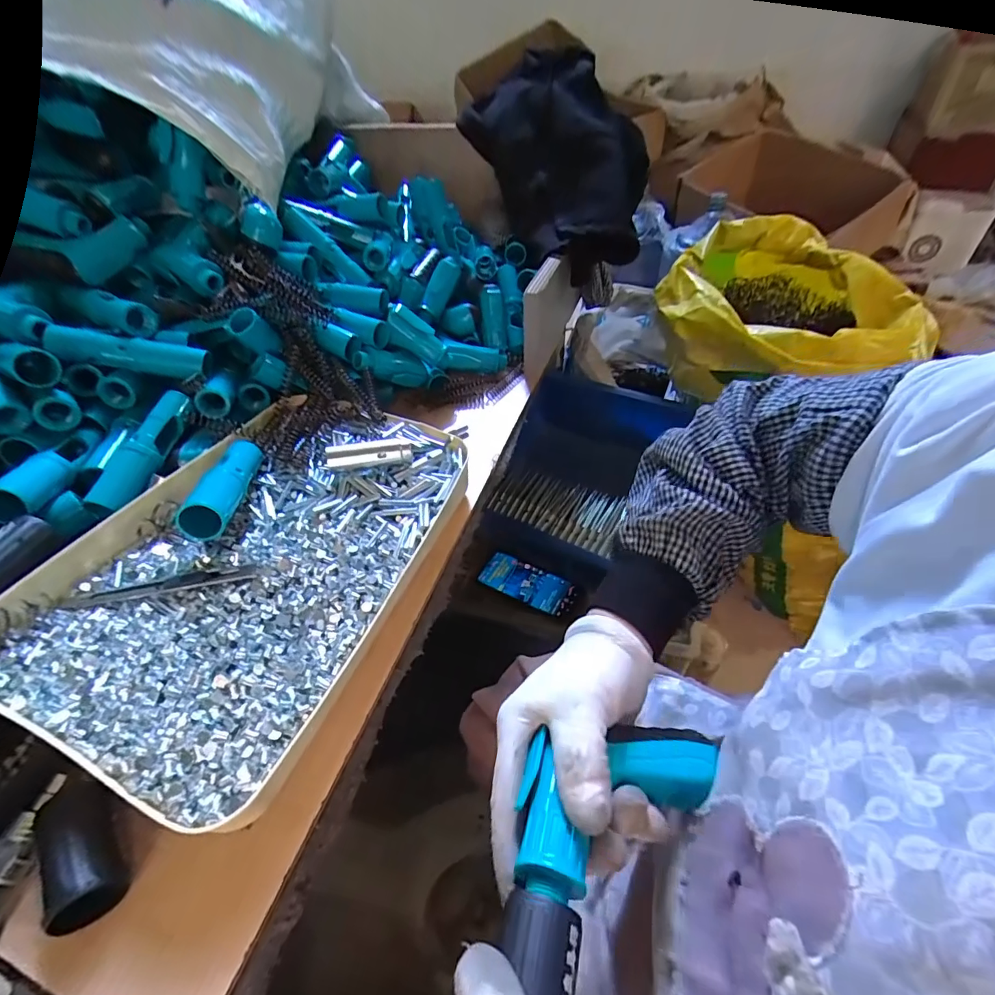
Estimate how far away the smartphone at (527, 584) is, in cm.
73.5
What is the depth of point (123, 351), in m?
0.41
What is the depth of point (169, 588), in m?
0.32
